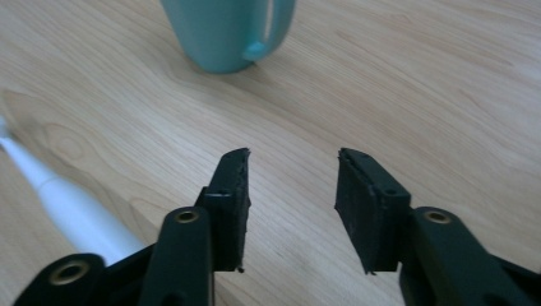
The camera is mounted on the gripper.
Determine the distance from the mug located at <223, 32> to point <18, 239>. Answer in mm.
183 mm
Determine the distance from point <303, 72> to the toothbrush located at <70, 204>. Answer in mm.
190 mm
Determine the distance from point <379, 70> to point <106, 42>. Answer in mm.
244 mm
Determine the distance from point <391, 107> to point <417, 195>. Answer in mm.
72 mm
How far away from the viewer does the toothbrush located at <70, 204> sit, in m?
0.164 m
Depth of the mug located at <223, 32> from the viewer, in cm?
19.1 cm
